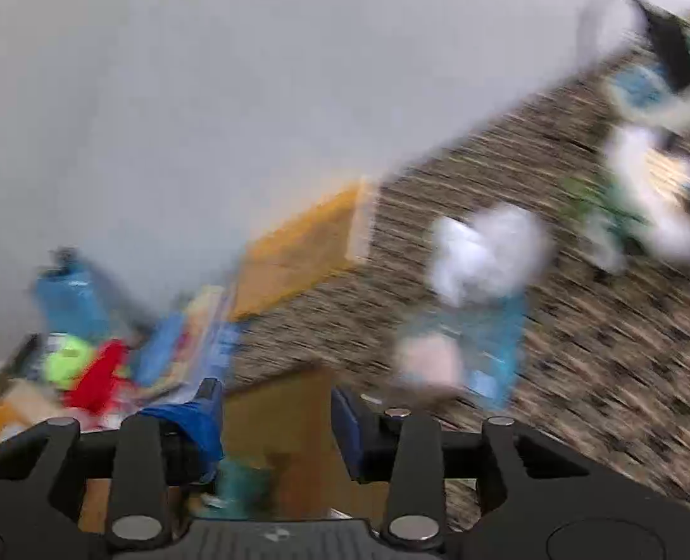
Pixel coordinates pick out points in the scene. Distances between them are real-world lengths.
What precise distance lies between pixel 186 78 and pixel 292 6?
0.200 metres

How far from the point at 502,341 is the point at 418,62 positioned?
384mm

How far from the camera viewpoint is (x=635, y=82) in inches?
14.57

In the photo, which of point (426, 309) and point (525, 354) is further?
point (426, 309)

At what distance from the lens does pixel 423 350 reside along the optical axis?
367 mm

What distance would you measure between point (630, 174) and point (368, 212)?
1.375 ft

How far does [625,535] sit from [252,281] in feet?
2.338

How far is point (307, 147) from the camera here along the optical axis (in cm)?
68.1

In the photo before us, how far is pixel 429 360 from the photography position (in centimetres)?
36.1

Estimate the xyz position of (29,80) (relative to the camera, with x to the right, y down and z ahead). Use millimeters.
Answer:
(-545, -359, 641)

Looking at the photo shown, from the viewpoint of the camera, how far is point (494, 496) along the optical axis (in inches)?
2.82

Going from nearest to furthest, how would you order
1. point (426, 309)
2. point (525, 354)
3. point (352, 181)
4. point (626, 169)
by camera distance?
1. point (626, 169)
2. point (525, 354)
3. point (426, 309)
4. point (352, 181)

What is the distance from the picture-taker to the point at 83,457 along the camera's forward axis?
0.248 feet

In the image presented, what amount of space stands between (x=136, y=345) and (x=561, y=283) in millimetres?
802

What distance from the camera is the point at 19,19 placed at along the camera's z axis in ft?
1.816

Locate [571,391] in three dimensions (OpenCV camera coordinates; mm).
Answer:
(156, 74, 289)

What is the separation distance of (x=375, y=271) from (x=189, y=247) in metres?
0.471

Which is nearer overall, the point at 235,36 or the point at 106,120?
the point at 235,36

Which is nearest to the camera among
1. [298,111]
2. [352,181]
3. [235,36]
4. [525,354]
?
[525,354]

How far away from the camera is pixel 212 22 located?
1.817 ft

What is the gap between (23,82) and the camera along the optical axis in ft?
2.118

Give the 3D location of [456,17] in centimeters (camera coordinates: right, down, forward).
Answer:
(14.6, -31.9, 50.6)
